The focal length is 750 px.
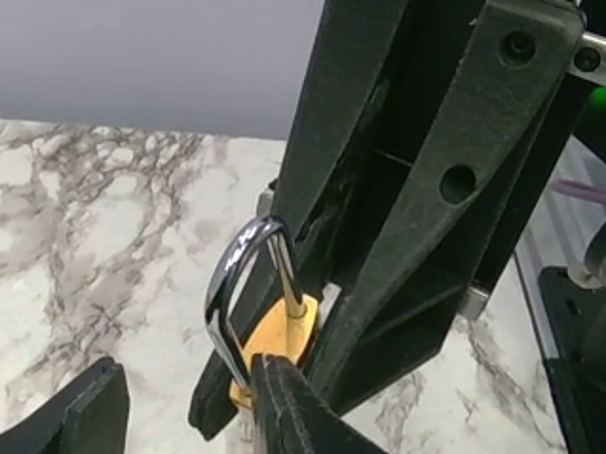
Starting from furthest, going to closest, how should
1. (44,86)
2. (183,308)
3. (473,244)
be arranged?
(44,86) > (183,308) > (473,244)

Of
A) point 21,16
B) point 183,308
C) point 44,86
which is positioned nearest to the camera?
point 183,308

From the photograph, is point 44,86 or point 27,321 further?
point 44,86

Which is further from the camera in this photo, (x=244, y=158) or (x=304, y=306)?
(x=244, y=158)

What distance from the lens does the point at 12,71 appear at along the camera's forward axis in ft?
2.353

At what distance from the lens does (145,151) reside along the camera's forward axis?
68.2 cm

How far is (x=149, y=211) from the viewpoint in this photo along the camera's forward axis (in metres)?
0.621

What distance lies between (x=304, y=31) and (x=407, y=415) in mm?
368

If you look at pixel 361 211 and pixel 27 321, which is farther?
pixel 27 321

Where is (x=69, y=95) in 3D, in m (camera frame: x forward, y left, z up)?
(0.737, 0.235, 0.131)

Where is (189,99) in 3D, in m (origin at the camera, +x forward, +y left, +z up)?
(0.740, 0.114, 0.125)

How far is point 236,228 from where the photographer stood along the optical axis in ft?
2.023

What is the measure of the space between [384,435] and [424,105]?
0.330 metres

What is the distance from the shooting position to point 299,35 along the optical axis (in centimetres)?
69.9

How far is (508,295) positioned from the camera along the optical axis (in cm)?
59.5

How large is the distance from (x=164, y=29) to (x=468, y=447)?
0.452 m

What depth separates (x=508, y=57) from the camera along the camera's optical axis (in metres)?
0.178

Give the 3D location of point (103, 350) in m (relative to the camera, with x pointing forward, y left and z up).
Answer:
(0.508, 0.140, -0.086)

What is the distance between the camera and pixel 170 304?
546 mm

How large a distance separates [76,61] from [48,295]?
27.4 cm

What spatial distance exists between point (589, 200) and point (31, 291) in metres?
0.484

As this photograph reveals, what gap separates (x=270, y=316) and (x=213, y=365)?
0.019m

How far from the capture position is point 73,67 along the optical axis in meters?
0.717
